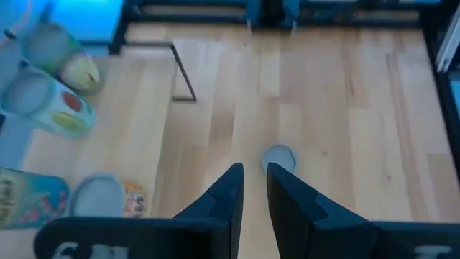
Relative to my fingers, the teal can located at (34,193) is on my left.
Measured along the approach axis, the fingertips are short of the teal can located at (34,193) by 121mm.
